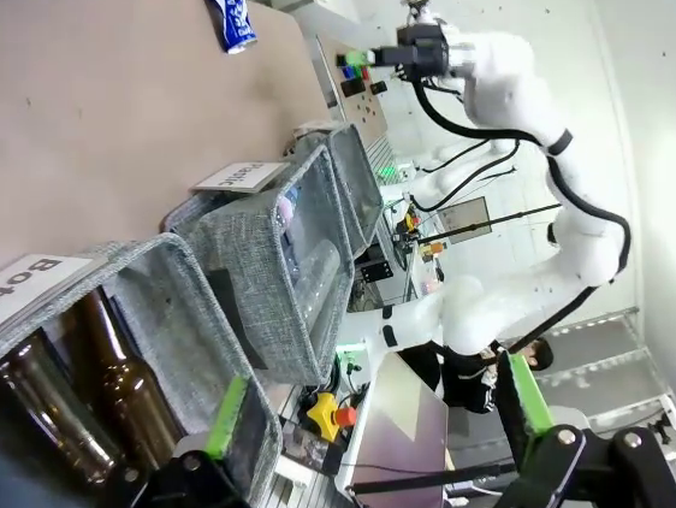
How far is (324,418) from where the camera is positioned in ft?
2.730

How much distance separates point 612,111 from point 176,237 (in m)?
3.501

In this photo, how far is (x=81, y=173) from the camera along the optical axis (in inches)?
12.82

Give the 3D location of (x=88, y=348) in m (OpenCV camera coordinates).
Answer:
(-0.182, 0.068, 0.277)

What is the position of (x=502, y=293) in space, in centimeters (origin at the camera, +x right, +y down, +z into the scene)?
(35.9, 8.5, 90.5)

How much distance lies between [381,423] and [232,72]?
901 millimetres

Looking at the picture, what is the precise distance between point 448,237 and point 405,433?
5.378 ft

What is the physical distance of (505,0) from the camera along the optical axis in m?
2.651

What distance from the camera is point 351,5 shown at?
7.805 feet

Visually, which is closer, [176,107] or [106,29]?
[106,29]

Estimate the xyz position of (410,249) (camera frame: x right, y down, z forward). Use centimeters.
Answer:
(37.7, -2.2, 224.3)

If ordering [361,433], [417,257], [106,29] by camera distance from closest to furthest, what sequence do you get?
[106,29], [361,433], [417,257]

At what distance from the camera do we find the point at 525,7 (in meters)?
2.634

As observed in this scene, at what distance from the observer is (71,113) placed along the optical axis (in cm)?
32.1

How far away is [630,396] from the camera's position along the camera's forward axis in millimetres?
3062

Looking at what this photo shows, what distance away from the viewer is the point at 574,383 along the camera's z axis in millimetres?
3435

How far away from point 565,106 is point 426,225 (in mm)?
1590

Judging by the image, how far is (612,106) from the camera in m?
2.757

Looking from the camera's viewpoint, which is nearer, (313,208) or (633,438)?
(633,438)

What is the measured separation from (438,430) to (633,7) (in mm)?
2647

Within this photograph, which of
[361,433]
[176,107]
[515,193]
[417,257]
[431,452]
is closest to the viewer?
[176,107]

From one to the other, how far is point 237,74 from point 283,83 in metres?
0.194
